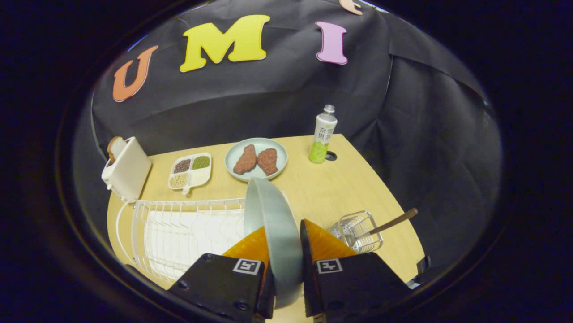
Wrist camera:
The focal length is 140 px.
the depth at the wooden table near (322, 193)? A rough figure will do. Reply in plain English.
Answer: From where the picture was taken, the wooden table near (322, 193) is about 391mm away.
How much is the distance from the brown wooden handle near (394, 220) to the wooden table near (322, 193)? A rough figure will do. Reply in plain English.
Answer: The distance of the brown wooden handle near (394, 220) from the wooden table near (322, 193) is about 231mm.
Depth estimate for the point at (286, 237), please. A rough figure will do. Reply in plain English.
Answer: The point at (286, 237) has a depth from the camera of 91mm.
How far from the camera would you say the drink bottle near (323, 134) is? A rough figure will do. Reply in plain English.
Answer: The drink bottle near (323, 134) is at a depth of 397mm.
